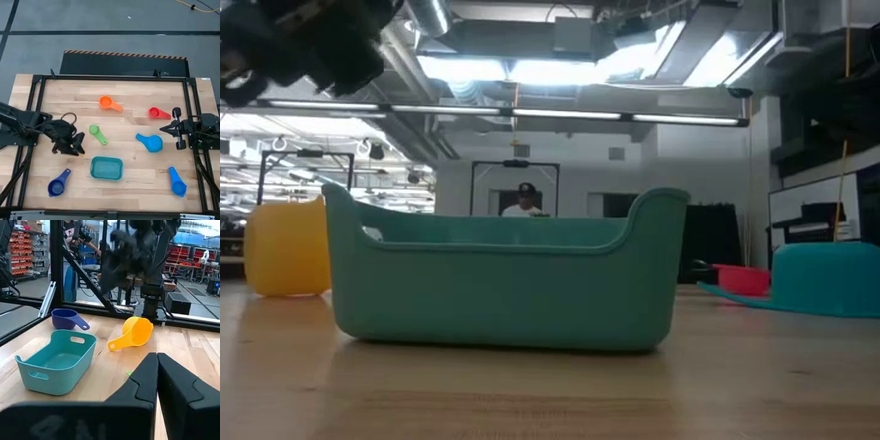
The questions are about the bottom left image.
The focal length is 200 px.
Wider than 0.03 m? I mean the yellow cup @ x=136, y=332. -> Yes
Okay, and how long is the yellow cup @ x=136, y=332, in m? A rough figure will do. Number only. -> 0.10
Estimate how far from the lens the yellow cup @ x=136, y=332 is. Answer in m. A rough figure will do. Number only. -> 0.53
